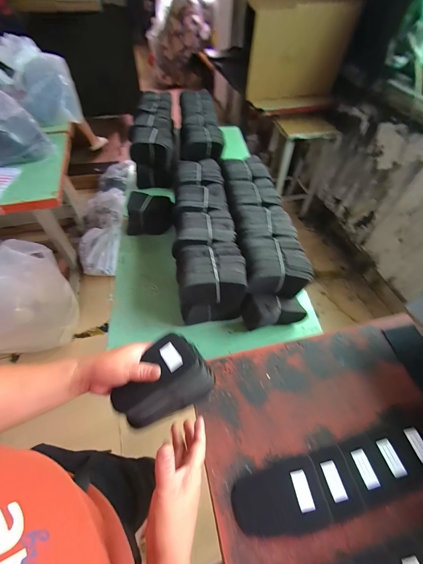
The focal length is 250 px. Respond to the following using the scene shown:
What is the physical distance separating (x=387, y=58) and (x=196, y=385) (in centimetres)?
161.5

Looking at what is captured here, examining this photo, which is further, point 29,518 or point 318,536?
point 318,536

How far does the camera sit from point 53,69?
112.7 cm

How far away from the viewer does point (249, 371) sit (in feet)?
1.582

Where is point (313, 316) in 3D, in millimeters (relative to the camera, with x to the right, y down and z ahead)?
(274, 92, 668)

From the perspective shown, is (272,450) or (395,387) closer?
(272,450)

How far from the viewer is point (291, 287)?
55.7cm

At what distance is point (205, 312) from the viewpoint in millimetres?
570

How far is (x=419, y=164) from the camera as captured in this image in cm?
115.6

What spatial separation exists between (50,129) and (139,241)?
2.950ft

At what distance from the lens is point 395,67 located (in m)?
1.126

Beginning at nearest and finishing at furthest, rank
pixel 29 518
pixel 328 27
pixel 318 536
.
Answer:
pixel 29 518 → pixel 318 536 → pixel 328 27

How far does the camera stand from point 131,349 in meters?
0.381

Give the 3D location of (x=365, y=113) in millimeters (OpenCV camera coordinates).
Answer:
(846, -928, 1360)

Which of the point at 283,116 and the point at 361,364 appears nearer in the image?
the point at 361,364

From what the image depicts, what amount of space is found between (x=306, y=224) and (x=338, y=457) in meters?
1.782

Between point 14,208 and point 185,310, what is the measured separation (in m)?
0.812

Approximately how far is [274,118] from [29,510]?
1.720 m

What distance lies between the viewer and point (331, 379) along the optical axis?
47.0 cm

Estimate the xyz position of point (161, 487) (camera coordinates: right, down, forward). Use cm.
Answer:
(-5.5, 22.7, 27.4)

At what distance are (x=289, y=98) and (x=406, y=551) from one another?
189.1 centimetres

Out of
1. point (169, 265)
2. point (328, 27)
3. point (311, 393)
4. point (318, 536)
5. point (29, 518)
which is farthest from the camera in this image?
point (328, 27)

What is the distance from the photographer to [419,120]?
1.121m
